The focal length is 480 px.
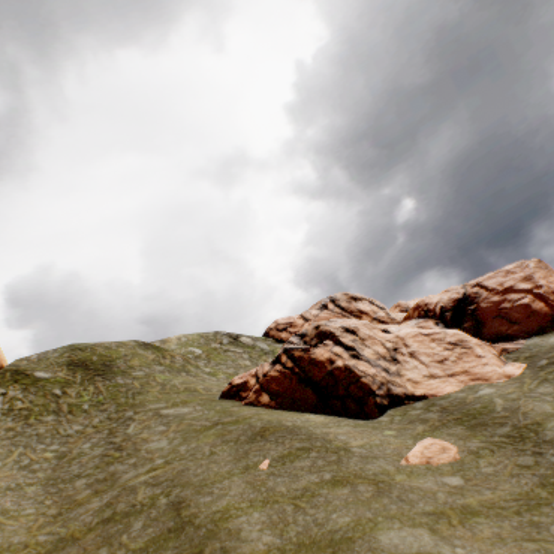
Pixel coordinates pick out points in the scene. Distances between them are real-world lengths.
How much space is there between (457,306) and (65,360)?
3311 cm

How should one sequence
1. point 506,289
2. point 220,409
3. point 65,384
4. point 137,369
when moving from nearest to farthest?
point 220,409 → point 506,289 → point 65,384 → point 137,369

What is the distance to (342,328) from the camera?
32.1m

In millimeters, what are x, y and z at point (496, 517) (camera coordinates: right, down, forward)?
(7015, 7706, 13974)

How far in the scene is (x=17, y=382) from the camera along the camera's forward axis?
1462 inches

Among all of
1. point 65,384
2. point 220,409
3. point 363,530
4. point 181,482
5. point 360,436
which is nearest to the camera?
point 363,530

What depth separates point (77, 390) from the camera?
3673 cm

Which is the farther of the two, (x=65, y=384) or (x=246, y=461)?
(x=65, y=384)

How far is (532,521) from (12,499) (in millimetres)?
22537

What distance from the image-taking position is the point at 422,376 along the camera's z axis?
27731 mm

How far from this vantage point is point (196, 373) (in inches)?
1641

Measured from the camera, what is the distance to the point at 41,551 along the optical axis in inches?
686

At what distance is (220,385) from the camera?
38955mm

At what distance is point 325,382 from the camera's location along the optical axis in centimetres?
2808

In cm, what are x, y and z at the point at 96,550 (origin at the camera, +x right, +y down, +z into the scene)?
(-658, 1004, 1637)

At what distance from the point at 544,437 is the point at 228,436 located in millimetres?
14612

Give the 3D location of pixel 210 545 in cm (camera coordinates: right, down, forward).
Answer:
(-214, 870, 1431)

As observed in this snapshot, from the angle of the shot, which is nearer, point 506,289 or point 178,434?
point 178,434

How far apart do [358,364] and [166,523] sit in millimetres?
15378

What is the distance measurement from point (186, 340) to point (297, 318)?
13.2 m

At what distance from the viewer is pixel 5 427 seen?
32.0 m

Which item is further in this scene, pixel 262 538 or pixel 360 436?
pixel 360 436

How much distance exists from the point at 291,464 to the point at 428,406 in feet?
29.9
